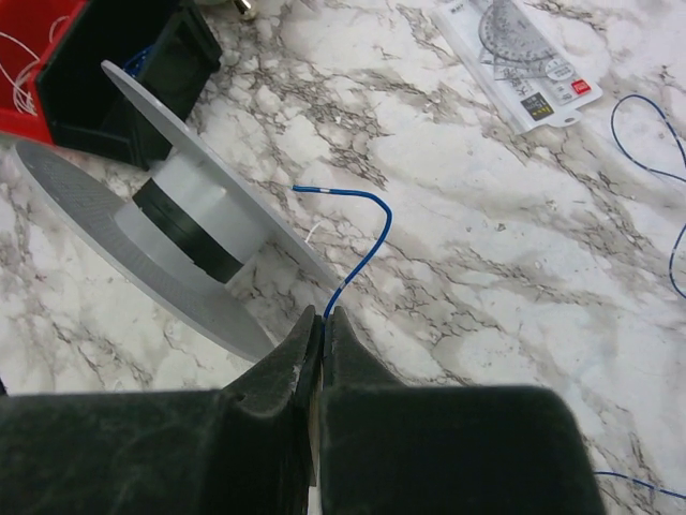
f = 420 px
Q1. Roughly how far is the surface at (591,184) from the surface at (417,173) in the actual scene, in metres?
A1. Straight line: 0.141 m.

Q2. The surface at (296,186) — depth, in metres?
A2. Roughly 0.391 m from the viewpoint.

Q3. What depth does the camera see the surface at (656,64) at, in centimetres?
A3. I'd say 36.4 cm.

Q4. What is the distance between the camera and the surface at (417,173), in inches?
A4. Close to 14.7 in.

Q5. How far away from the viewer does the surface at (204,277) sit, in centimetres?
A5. 25.2 cm or so.

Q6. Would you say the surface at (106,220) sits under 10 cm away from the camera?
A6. no

